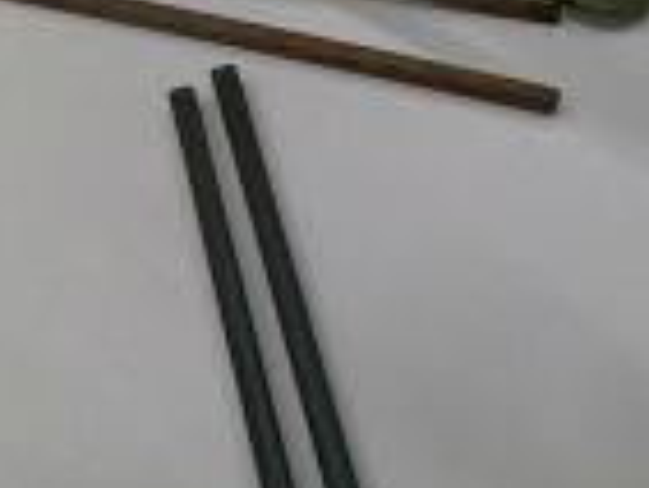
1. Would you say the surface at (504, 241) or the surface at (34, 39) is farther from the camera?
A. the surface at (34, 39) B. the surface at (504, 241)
A
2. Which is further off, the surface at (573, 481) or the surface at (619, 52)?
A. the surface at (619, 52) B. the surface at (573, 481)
A
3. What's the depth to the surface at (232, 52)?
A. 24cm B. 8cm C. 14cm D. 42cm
A
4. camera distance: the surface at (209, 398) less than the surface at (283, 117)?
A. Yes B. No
A
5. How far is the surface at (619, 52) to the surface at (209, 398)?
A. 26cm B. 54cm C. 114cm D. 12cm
D
